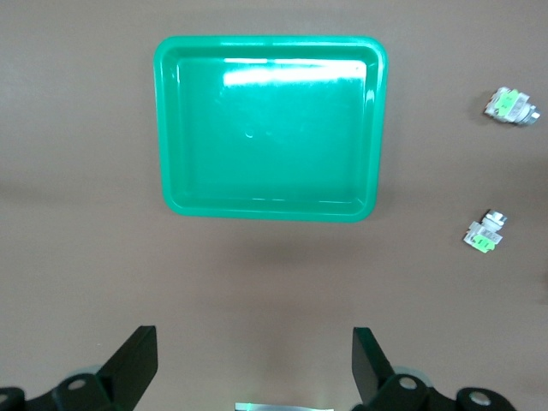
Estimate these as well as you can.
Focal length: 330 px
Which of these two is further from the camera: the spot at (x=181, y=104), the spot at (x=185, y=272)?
the spot at (x=185, y=272)
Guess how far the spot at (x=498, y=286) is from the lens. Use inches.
21.5 inches
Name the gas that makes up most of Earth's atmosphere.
Nitrogen
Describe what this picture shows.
An empty green tray lies on a plain surface with two small white and pale green objects to its right, and black gripper fingers reach in from the bottom edge.
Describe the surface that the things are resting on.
They are on a plain, smooth greyish-beige surface.
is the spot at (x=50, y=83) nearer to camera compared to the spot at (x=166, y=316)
yep
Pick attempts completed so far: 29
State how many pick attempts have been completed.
29 pick attempts
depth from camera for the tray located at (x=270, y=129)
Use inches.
20.1 inches
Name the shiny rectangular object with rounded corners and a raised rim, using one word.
Tray
